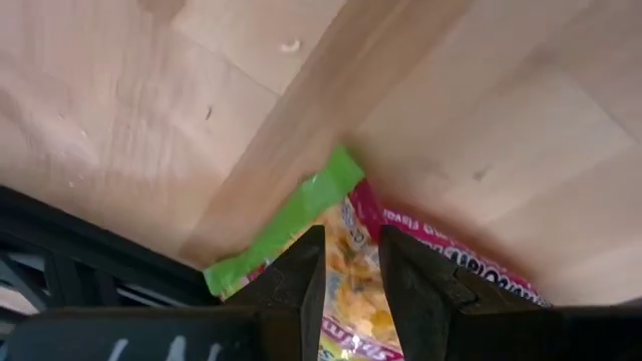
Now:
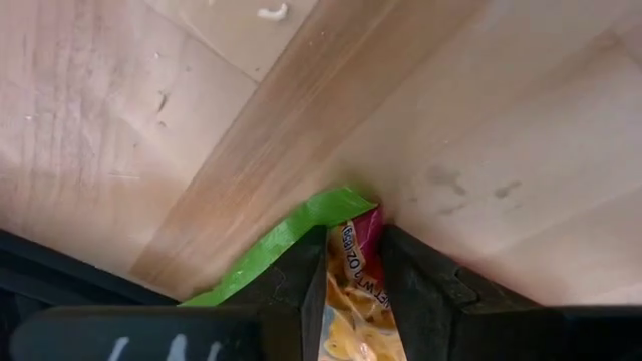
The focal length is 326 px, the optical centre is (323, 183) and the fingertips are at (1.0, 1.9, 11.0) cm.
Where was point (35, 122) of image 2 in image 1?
[113, 133]
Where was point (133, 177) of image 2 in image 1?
[184, 174]
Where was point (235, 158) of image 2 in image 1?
[264, 154]
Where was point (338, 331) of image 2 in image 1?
[343, 293]
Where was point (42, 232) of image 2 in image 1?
[112, 220]
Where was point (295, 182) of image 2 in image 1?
[312, 168]
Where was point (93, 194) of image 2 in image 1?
[153, 187]
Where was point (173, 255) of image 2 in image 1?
[210, 234]
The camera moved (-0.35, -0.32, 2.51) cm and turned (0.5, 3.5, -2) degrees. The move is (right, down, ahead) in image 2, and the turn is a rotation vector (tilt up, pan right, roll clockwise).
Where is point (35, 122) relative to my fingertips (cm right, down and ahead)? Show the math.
In image 1: (113, 133)
Lens distortion: small
Without the rotation = (113, 133) rotated by (-0.5, -3.5, 2) degrees = (86, 126)
Parallax in x = 86 - 35 = 51 px
Pixels from centre = 86 - 323 = -237 px
Depth = (focal length * move right - pixels from centre * move ahead) / parallax = (326 * (-0.35) - (-237) * 2.51) / 51 = (-114.1 - (-594.87)) / 51 = 480.77 / 51 = 9.4 cm
Right of the camera ~ -8.5 cm
Down from the camera ~ -1.8 cm
From the fingertips = (right, down, depth) - fingertips = (-8.5, -1.8, 9.4) - (1.0, 1.9, 11.0) = (-9.5, -3.7, -1.6) cm
Is that point where the fingertips would close? no
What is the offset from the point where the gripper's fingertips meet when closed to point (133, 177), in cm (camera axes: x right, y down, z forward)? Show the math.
In image 1: (184, 174)
Lens distortion: small
Without the rotation = (184, 174) rotated by (-0.5, -3.5, 2) degrees = (160, 171)
Parallax in x = 160 - 133 = 27 px
Pixels from centre = 160 - 323 = -163 px
Depth = (focal length * move right - pixels from centre * move ahead) / parallax = (326 * (-0.35) - (-163) * 2.51) / 27 = (-114.1 - (-409.13)) / 27 = 295.03 / 27 = 10.9 cm
Right of the camera = (x - centre x) * depth / focal length = (133 - 323) * 10.9 / 326 = -6.4 cm
Down from the camera = (y - centre y) * depth / focal length = (177 - 183) * 10.9 / 326 = -0.2 cm
From the fingertips = (right, down, depth) - fingertips = (-6.4, -0.2, 10.9) - (1.0, 1.9, 11.0) = (-7.4, -2.1, -0.1) cm
Is that point where the fingertips would close? no
